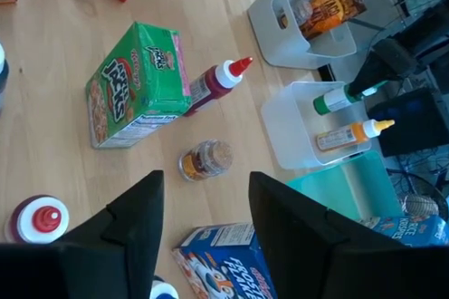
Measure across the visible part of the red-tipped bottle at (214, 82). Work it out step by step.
True size ≈ 3.2 cm
Endpoints: (207, 71), (224, 95)
Apparent size = √((224 − 207)² + (95 − 71)²) = 29 px
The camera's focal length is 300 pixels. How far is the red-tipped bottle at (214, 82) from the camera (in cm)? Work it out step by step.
Depth = focal length × true size / apparent size = 300 × 3.2 / 29 = 33.1 cm
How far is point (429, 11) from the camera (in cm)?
39.1
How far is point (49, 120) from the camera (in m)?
0.286
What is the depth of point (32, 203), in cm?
17.3
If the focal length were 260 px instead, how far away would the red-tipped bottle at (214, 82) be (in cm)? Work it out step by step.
Depth = focal length × true size / apparent size = 260 × 3.2 / 29 = 28.7 cm
